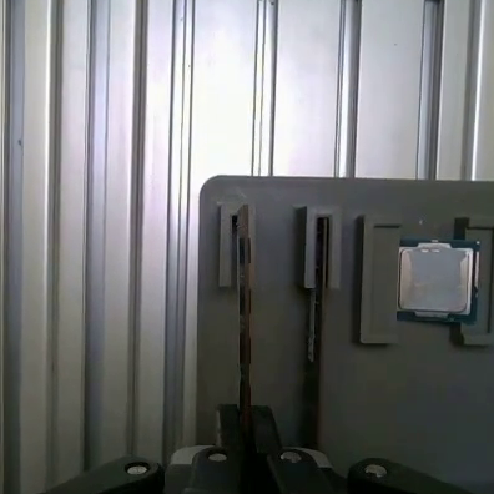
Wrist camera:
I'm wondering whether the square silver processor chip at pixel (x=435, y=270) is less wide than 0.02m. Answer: No.
